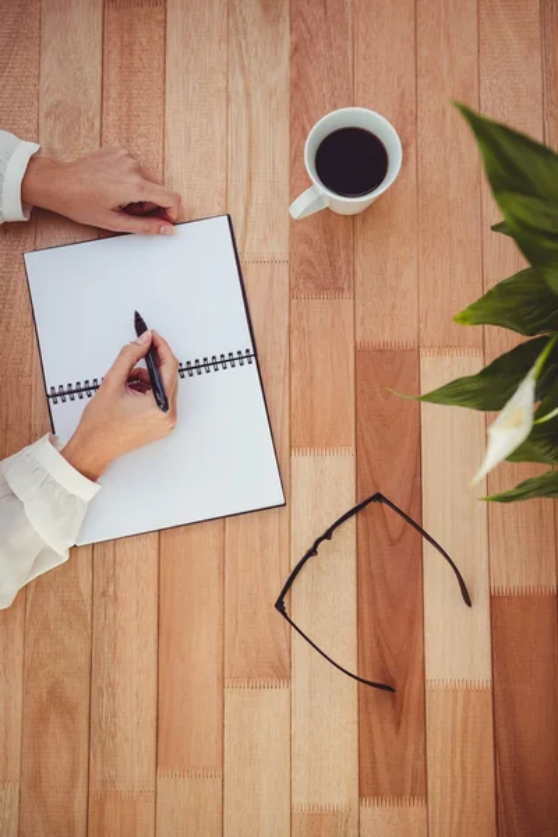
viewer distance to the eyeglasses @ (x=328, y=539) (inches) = 43.2
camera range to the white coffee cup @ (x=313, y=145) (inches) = 41.3
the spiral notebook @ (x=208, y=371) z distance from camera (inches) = 43.6
